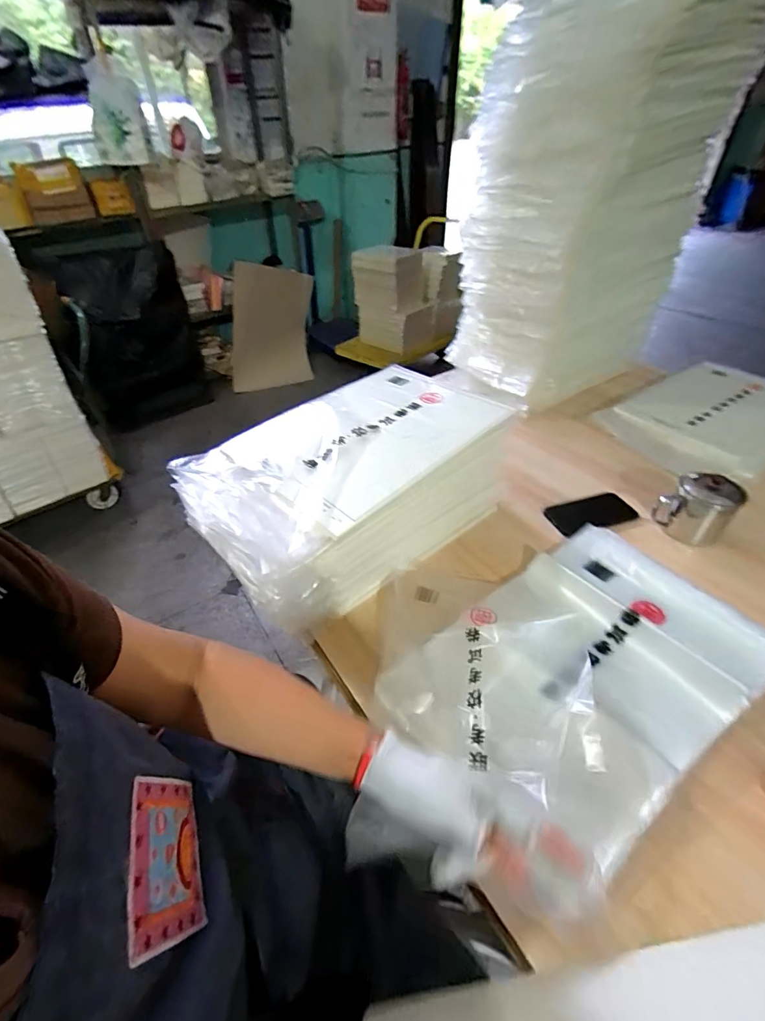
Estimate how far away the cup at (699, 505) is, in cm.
72.1
